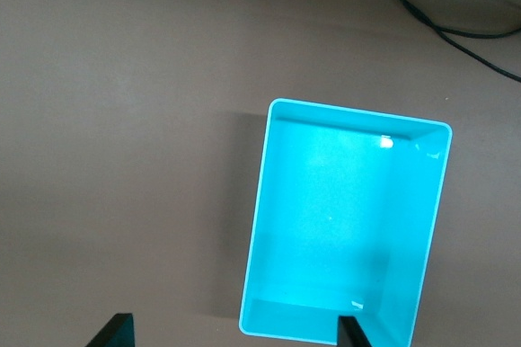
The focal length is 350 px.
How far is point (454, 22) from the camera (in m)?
0.534
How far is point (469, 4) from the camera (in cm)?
53.2
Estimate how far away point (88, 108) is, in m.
0.543
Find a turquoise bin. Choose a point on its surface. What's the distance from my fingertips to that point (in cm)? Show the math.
Where the fingertips would meet: pixel (238, 324), depth ≈ 16.4 cm
Turquoise bin: pixel (350, 186), depth ≈ 55.7 cm
Ahead = object depth − fingertip depth = 55.7 − 16.4 = 39.3 cm
Right of the fingertips ≈ 15.3 cm
Down from the fingertips ≈ -7.7 cm
Total distance = √(ahead² + right² + down²) = √(39.3² + 15.3² + (-7.7)²) = 42.9 cm
